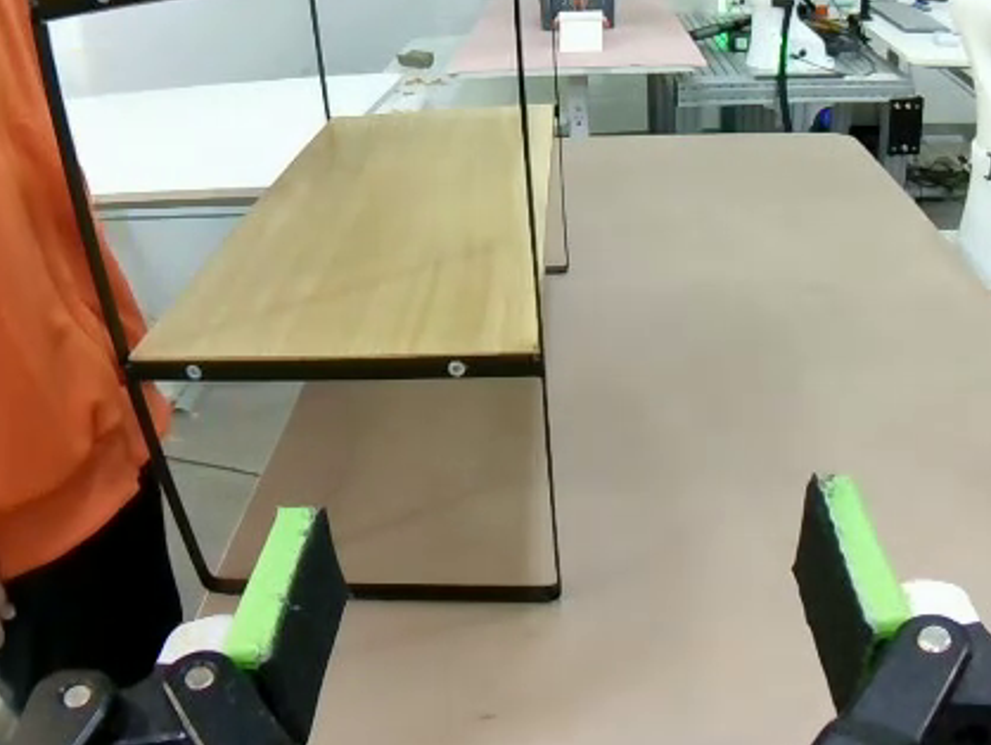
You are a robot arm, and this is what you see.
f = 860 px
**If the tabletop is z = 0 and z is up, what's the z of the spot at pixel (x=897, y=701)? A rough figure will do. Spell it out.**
twenty-eight centimetres

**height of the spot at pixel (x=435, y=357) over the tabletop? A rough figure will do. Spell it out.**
sixteen centimetres

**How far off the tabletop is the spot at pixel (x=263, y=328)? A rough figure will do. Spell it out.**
sixteen centimetres

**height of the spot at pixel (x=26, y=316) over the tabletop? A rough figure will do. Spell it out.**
eleven centimetres

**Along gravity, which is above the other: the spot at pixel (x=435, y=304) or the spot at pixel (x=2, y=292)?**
the spot at pixel (x=435, y=304)

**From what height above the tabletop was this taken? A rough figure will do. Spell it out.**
thirty-six centimetres

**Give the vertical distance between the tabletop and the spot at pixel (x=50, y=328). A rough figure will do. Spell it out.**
nine centimetres

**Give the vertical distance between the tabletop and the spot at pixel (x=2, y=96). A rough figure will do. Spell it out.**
twenty-five centimetres

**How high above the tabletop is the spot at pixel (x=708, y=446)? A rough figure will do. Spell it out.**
zero centimetres

